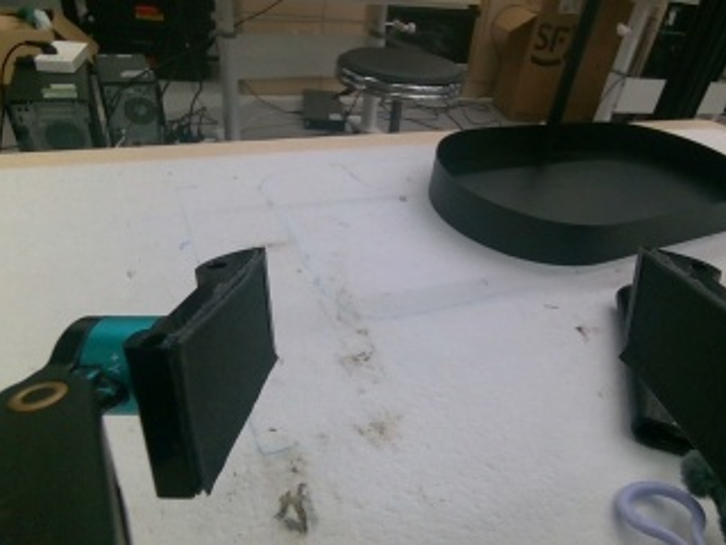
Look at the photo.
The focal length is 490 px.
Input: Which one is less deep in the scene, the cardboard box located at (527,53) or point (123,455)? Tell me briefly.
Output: Point (123,455) sits closer.
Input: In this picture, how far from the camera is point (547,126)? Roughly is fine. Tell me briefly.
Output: Point (547,126) sits about 420 millimeters away.
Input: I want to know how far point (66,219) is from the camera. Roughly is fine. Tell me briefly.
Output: Depth: 297 millimeters.
